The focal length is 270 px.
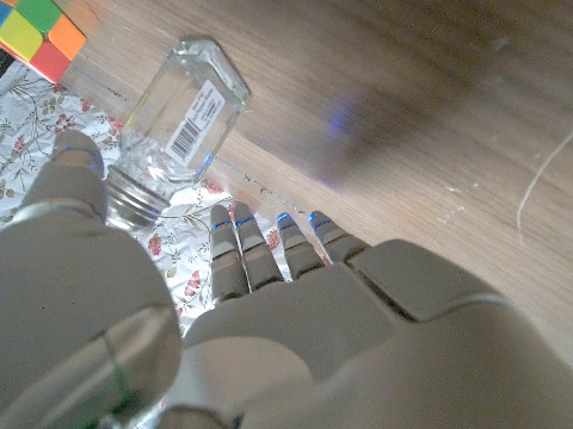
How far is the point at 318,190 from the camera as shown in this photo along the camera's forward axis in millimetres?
246

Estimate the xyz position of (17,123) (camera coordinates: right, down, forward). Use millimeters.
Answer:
(-695, -217, 628)

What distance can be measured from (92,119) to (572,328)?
2.824 feet

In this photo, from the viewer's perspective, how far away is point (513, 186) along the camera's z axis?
0.373 feet

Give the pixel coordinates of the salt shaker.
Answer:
(172, 125)

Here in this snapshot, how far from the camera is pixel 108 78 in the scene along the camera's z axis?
1.029 feet

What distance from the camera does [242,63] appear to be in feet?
0.454

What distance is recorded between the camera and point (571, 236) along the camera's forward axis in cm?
12.1

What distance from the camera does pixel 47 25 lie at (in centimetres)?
20.2

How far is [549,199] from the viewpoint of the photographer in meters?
0.110

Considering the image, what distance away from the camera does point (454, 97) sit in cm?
9.3

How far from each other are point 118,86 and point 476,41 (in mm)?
377

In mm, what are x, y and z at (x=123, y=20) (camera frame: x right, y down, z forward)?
(-107, -117, 168)

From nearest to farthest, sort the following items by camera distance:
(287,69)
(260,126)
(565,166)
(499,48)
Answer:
1. (499,48)
2. (565,166)
3. (287,69)
4. (260,126)

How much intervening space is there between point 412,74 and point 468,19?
2.2 cm

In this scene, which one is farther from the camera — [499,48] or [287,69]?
[287,69]

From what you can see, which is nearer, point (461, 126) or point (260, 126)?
point (461, 126)
